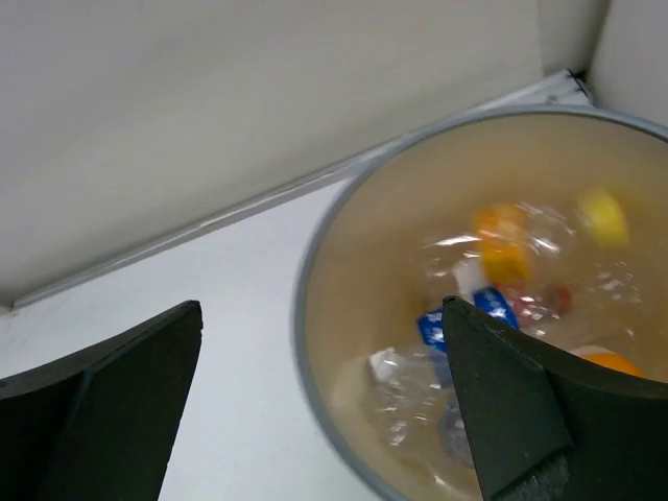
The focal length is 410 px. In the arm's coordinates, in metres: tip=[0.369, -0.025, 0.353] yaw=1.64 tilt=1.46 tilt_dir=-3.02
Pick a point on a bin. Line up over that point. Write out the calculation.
Bin: pixel (358, 302)
Where the gripper would land: (473, 437)
Offset right in the picture ~ -0.041 m
Offset up in the picture ~ 0.072 m
Picture right, in the arm's axes = (cos(yaw), sin(yaw)) = (cos(1.64), sin(1.64)) = (-0.069, 0.998)
Picture up, in the arm's axes = (-sin(yaw), cos(yaw)) = (-0.998, -0.069)
Move = offset right * picture right + offset up * picture up = -0.041 * (-0.069, 0.998) + 0.072 * (-0.998, -0.069) = (-0.069, -0.046) m
Goal = tip + move = (0.369, -0.025) + (-0.069, -0.046) = (0.300, -0.071) m
Length of the move = sqrt((-0.069)**2 + (-0.046)**2) = 0.083 m
Already lined up (within 0.02 m)? 0.083 >= 0.02, so no
